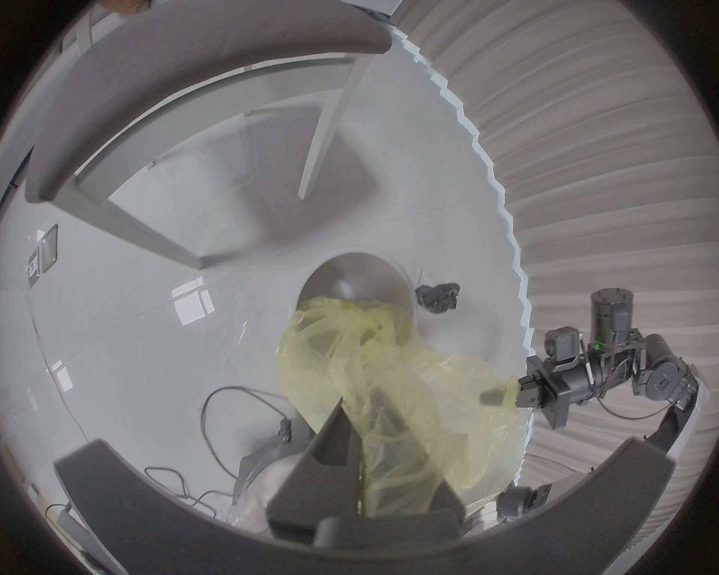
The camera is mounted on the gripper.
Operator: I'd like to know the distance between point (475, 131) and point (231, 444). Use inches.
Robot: Straight line: 74.3 inches.
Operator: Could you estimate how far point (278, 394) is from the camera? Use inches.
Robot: 18.2 inches, roughly.
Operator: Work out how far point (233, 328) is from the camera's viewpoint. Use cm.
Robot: About 42.9 centimeters from the camera.
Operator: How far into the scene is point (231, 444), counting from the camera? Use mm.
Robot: 395 millimeters from the camera.
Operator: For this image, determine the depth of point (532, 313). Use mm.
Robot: Depth: 1016 millimeters.
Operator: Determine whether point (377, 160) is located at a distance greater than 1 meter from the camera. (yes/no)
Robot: no
